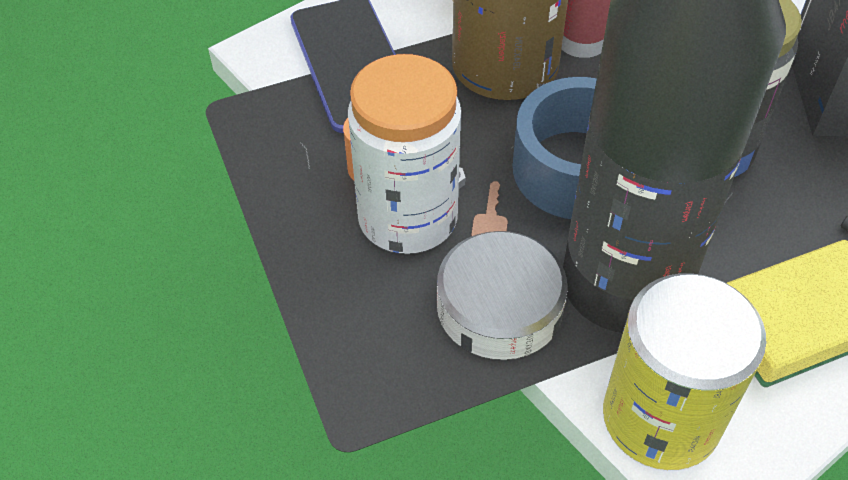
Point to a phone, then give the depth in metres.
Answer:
[339,49], 0.817 metres

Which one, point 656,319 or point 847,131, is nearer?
point 656,319

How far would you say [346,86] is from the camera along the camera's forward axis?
79.1cm

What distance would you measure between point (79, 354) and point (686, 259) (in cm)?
102.4

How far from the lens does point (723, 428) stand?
1.884 feet

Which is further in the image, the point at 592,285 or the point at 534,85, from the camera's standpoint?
the point at 534,85

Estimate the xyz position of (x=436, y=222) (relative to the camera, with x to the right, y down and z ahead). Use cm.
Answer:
(0.9, -1.2, 67.7)

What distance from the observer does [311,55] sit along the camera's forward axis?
81.3 cm

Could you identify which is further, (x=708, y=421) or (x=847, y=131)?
(x=847, y=131)

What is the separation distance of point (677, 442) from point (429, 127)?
235 mm

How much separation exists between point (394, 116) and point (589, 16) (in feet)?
0.843

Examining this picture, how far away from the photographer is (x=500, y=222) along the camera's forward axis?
2.342 feet

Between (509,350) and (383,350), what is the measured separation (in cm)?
8.4

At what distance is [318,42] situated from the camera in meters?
0.823

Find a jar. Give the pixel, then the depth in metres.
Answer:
(405, 152), 0.611 metres

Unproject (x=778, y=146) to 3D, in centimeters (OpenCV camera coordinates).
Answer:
(27.1, -7.1, 76.0)

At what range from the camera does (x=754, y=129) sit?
69.5cm

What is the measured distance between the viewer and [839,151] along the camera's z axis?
0.756m

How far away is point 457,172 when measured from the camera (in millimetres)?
666
